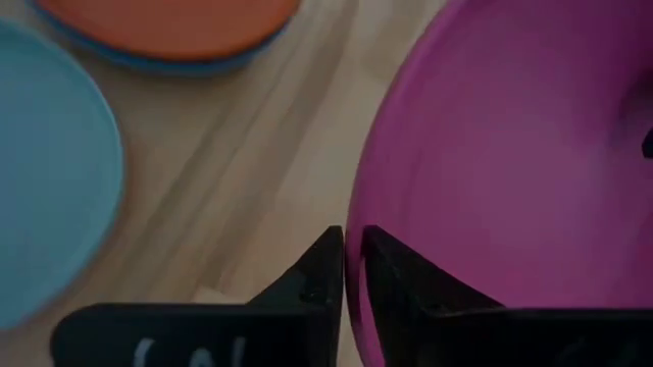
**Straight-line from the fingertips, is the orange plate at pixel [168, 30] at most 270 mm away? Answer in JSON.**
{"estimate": true}

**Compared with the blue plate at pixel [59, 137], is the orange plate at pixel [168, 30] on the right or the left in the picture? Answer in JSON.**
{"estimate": "right"}

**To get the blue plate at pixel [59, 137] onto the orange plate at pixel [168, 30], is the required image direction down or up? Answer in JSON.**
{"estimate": "up"}

